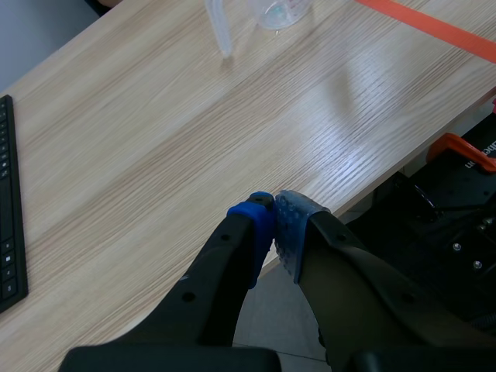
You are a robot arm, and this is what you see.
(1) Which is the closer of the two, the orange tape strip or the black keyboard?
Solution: the orange tape strip
